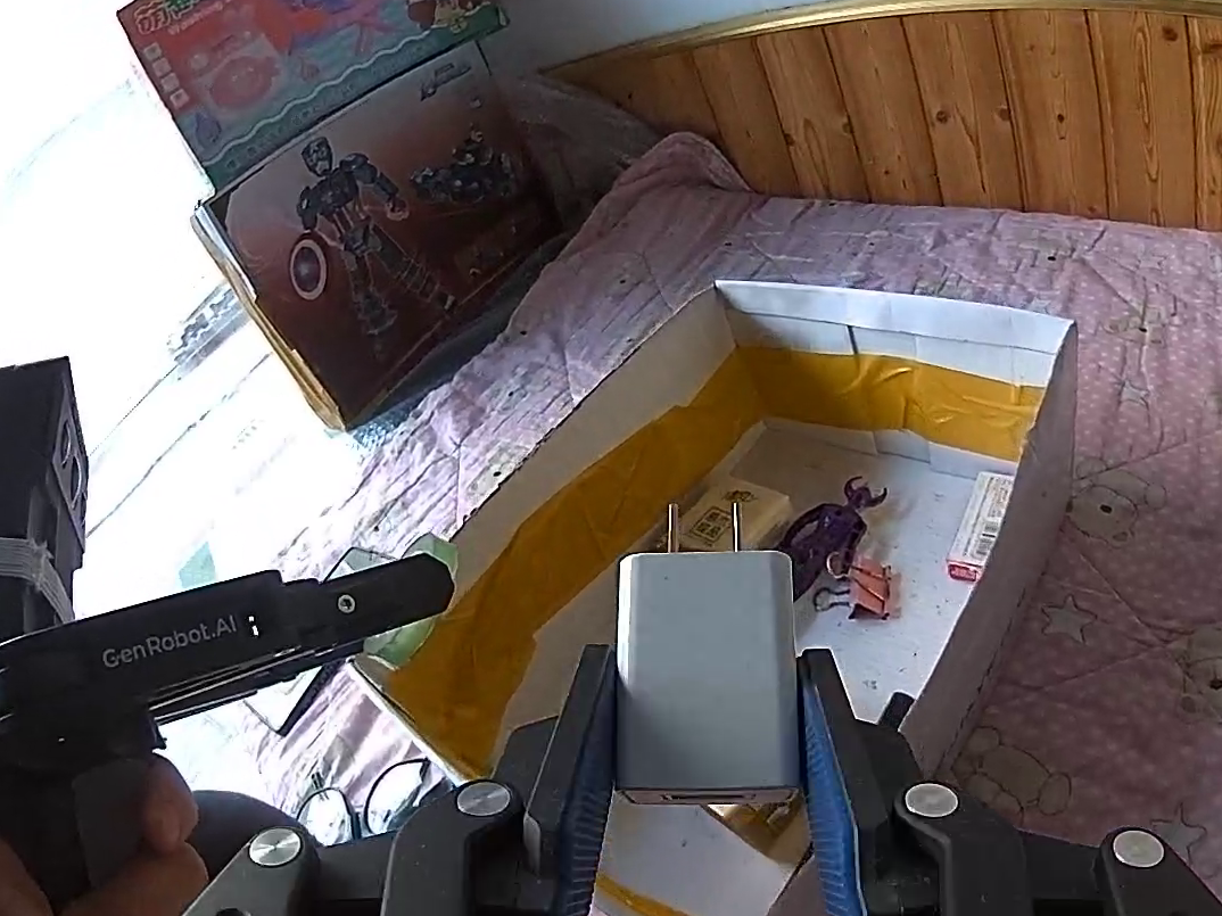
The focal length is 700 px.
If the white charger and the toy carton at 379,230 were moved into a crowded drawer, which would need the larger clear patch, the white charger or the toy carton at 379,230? the toy carton
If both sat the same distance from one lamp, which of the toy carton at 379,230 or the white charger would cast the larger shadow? the toy carton
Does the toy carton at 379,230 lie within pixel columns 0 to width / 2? yes
